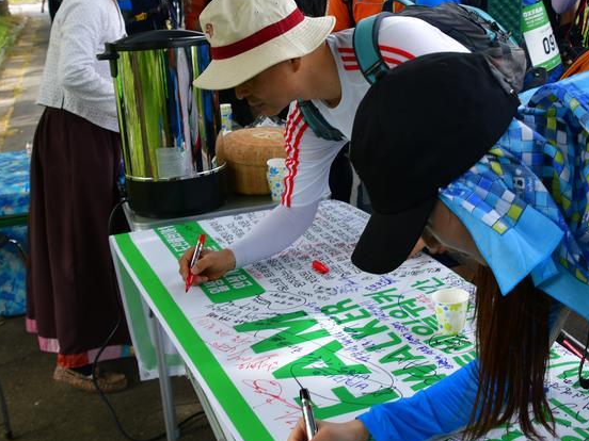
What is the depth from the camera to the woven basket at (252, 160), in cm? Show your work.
Opposite edges: (250, 127), (250, 196)
Physical span parallel to the image plane ~ 27.3 cm
Span in pixels = 196 - 127 = 69 px
Focal length ~ 730 px
Depth = focal length * physical span / span in pixels = 730 * 27.3 / 69 = 288.8 cm
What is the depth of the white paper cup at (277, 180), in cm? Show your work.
Opposite edges: (276, 157), (276, 202)
Physical span parallel to the image plane ~ 16.9 cm
Span in pixels = 202 - 157 = 45 px
Depth = focal length * physical span / span in pixels = 730 * 16.9 / 45 = 274.2 cm
